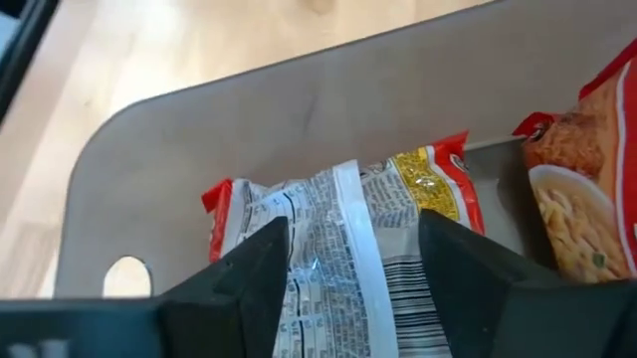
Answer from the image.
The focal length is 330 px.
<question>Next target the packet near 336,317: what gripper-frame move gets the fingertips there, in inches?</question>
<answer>Left by 0.2 in; down by 0.7 in; back by 0.7 in.</answer>
